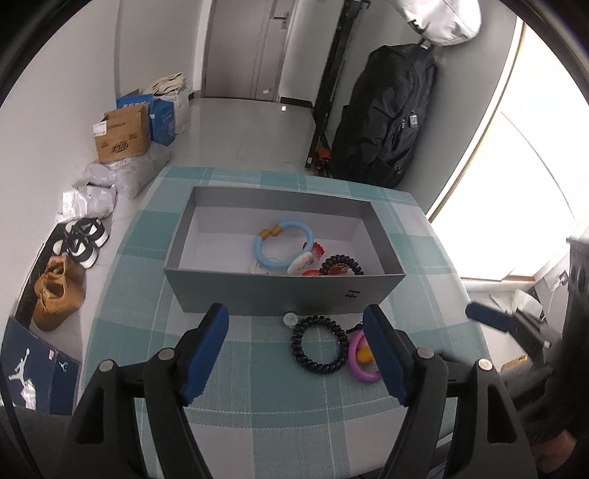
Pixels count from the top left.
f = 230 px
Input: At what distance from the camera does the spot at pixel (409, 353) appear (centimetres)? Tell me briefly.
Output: 7.2 cm, roughly.
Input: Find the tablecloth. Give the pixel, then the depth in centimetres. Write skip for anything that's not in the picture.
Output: (258, 405), 14.0 cm
